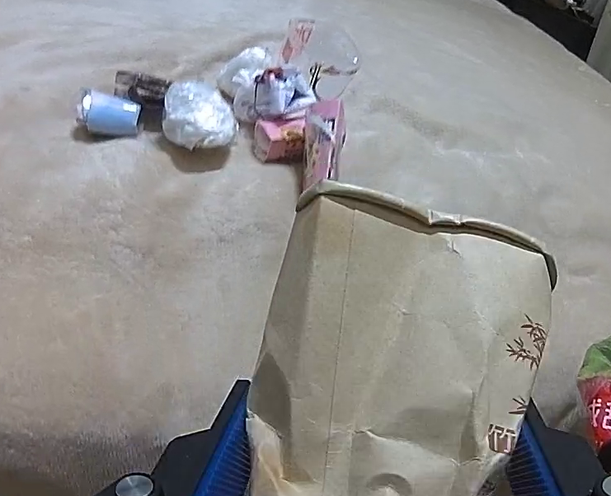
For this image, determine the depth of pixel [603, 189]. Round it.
49 centimetres from the camera.
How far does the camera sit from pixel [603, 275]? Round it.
Estimated at 38 centimetres.
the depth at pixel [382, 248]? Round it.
It's about 10 centimetres away.
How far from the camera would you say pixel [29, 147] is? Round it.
About 31 centimetres.
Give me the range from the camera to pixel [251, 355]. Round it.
Depth: 27 centimetres.
